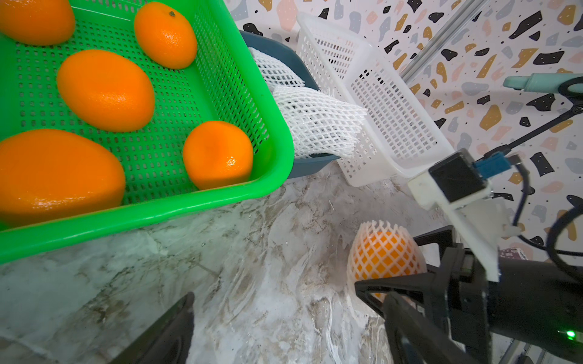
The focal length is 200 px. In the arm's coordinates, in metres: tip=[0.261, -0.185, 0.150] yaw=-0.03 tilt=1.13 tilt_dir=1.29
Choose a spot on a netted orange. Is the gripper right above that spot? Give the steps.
Netted orange: at (383, 249)
Where the gripper would land: (222, 321)
Offset right in the picture ≈ 0.133 m
Offset up in the picture ≈ 0.058 m
Picture right, in the arm's axes = (cos(yaw), sin(yaw)) = (cos(-0.03), sin(-0.03)) = (1.000, -0.030)
Picture up, in the arm's axes = (-sin(yaw), cos(yaw)) = (0.030, 1.000)
Move = offset right · picture right + offset up · picture up = 0.133 · (1.000, -0.030) + 0.058 · (0.030, 1.000) = (0.135, 0.054) m
Goal = tip + move = (0.261, -0.185) + (0.135, 0.054) = (0.396, -0.131) m
Distance to move = √(0.135² + 0.054²) = 0.145 m
Lined up (within 0.02 m)? 0.145 ≥ 0.02, so no
